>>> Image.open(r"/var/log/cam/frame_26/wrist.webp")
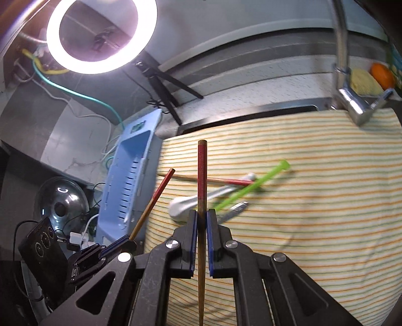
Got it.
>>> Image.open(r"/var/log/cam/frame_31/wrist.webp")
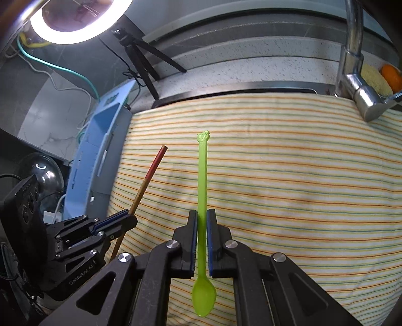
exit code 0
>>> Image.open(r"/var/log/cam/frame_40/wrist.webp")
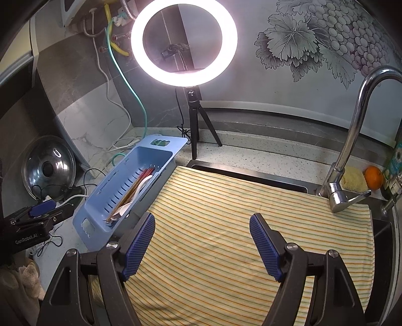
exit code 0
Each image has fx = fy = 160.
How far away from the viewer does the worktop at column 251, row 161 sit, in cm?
43.5 centimeters.
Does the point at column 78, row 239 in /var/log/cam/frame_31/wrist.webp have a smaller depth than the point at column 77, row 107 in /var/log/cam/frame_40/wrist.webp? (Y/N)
Y.
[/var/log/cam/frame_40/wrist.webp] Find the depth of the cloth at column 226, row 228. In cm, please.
27.5 centimeters.
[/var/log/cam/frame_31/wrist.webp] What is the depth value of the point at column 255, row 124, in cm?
16.8 centimeters.
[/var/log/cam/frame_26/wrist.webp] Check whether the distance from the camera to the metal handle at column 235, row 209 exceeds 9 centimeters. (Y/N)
Y.
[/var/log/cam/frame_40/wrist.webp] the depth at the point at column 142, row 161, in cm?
48.7 centimeters.
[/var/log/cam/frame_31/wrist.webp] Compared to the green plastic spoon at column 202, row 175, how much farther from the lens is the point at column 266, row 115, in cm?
3.8 centimeters.
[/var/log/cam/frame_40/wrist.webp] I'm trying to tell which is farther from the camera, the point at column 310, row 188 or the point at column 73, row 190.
The point at column 73, row 190.
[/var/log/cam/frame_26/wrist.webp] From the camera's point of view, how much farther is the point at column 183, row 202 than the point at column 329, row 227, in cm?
10.0 centimeters.
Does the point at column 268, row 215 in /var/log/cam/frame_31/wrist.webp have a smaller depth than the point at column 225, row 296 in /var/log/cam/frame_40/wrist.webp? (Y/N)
Y.
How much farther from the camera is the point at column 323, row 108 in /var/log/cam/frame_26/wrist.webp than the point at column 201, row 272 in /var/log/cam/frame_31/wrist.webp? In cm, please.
10.3 centimeters.
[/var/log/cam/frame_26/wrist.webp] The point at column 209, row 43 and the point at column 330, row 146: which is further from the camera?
The point at column 209, row 43.
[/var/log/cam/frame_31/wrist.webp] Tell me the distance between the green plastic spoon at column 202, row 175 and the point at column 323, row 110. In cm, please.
16.6 centimeters.
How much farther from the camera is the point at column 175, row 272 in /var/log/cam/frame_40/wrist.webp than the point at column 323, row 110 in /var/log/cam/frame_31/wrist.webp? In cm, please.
9.8 centimeters.
